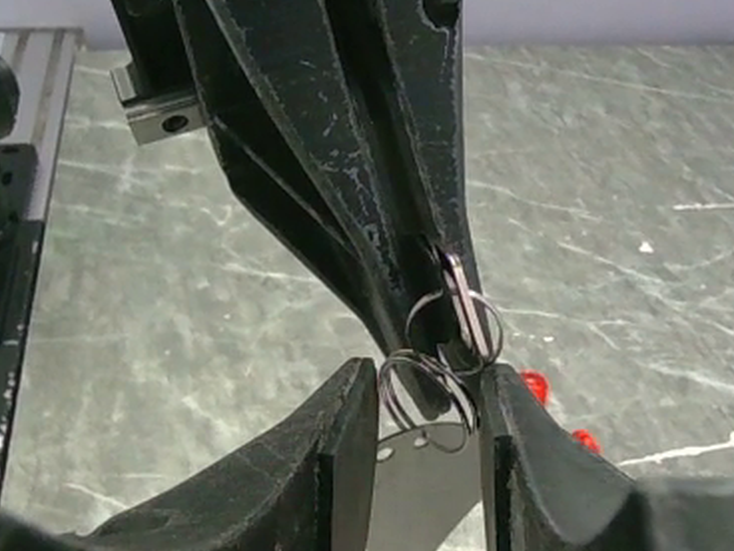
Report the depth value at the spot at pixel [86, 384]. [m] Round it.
Around 0.47 m.
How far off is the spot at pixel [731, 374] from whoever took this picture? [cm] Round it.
Around 50 cm.
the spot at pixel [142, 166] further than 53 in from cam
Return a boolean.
False
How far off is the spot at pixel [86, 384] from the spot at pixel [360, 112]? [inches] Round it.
Around 15 in.
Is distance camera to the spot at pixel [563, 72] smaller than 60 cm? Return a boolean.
False
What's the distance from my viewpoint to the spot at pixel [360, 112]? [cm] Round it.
Around 14 cm.
